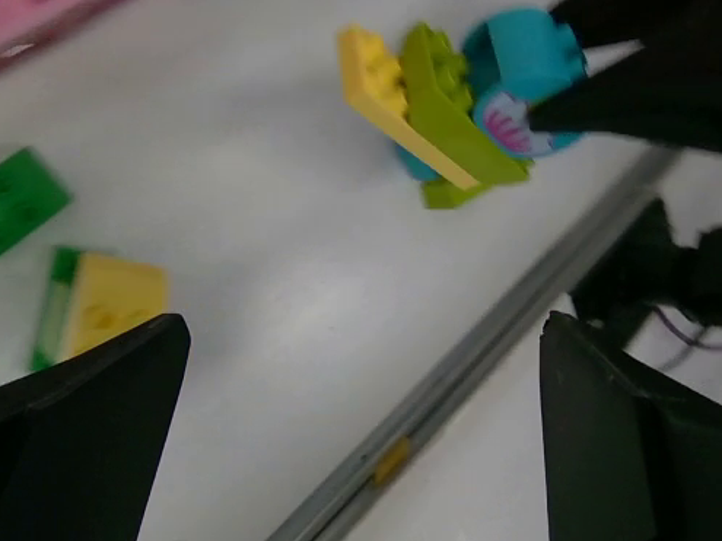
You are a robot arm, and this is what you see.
proximity winner point (x=528, y=185) vs point (x=396, y=248) ... point (x=396, y=248)
nearer item, point (x=419, y=267) vs point (x=455, y=131) ... point (x=455, y=131)
spatial distance point (x=528, y=185) to point (x=455, y=131) ... 30.5 cm
